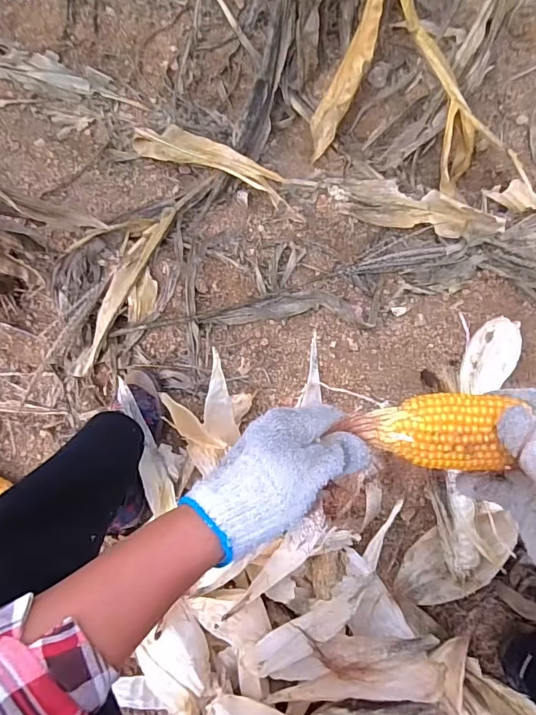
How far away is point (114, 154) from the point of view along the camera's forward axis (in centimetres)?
89.7

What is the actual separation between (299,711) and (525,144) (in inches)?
37.86

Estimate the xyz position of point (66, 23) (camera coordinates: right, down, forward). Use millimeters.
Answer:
(-422, -697, 938)

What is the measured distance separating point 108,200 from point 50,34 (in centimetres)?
42.7

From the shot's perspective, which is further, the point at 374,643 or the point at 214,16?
the point at 214,16

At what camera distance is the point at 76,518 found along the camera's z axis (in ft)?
1.461

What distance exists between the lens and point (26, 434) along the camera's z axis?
74.3cm

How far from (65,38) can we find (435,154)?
0.800 meters

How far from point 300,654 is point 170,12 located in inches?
44.54

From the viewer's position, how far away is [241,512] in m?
0.261

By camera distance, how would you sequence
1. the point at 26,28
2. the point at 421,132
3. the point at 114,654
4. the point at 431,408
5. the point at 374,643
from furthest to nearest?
1. the point at 26,28
2. the point at 421,132
3. the point at 374,643
4. the point at 431,408
5. the point at 114,654

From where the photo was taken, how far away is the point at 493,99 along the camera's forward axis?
0.822m

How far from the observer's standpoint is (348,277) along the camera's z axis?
2.544 ft

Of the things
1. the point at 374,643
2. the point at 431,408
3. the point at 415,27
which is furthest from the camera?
the point at 415,27

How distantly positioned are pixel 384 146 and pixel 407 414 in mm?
724

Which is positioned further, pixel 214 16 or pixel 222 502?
pixel 214 16

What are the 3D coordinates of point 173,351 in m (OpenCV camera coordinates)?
(-0.155, -0.010, 0.740)

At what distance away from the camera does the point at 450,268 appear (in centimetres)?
80.2

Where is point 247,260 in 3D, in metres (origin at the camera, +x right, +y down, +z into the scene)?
(-0.037, -0.170, 0.787)

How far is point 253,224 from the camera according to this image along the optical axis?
2.744 feet

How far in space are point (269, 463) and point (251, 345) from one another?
1.547ft

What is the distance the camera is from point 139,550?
25.1 centimetres

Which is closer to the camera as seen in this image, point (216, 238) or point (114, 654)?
point (114, 654)
